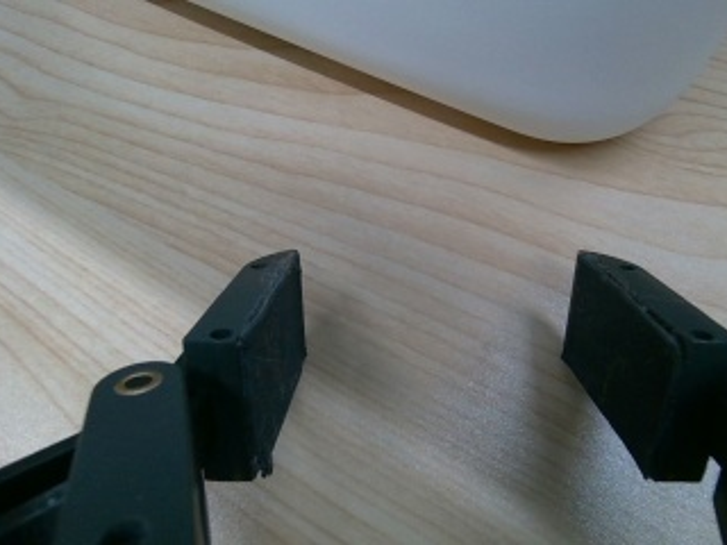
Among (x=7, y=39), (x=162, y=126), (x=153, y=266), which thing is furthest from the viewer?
(x=7, y=39)

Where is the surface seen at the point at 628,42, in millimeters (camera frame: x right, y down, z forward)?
(54, -47, 97)

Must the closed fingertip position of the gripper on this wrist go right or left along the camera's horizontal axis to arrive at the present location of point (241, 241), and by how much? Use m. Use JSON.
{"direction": "left", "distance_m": 0.046}

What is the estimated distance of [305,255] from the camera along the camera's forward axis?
4.72 inches

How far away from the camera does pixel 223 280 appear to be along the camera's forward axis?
118mm

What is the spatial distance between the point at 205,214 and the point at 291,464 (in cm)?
6.6

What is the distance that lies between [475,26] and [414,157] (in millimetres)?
37

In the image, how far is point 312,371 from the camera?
10.6cm

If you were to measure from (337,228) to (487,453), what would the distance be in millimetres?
62

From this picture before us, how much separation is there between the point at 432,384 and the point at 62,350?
8.1 centimetres

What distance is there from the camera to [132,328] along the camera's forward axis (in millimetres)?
113

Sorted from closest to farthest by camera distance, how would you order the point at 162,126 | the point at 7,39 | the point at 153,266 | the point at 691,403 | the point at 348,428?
the point at 691,403 < the point at 348,428 < the point at 153,266 < the point at 162,126 < the point at 7,39

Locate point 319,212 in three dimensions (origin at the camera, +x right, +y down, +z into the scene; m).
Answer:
(-0.011, -0.015, 0.126)

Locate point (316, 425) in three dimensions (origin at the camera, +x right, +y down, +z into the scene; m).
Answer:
(-0.009, 0.031, 0.100)

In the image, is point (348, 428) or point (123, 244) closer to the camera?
point (348, 428)

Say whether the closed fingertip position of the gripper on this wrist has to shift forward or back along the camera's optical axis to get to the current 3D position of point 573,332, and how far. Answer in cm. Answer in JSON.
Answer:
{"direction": "back", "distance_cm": 1.8}

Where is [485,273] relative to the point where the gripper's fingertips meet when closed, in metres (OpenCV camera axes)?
(0.012, -0.006, 0.003)

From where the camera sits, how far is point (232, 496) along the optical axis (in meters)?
0.10

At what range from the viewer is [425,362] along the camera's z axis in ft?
0.34

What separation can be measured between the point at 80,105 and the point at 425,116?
10.1 centimetres

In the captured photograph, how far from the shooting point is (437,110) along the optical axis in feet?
0.46

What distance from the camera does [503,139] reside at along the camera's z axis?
13.4 centimetres

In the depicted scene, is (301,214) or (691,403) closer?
(691,403)

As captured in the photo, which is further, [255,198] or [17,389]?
[255,198]

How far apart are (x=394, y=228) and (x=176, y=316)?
2.15 inches

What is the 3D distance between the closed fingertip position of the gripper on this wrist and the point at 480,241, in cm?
2.0

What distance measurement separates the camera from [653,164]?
128 mm
